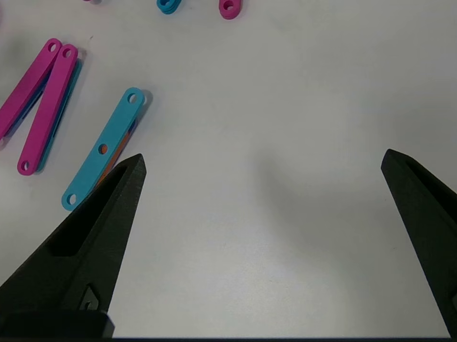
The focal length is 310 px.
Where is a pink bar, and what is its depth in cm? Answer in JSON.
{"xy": [58, 81], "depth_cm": 28.5}
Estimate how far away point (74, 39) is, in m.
0.306
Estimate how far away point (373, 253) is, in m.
0.207
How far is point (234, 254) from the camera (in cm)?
23.0
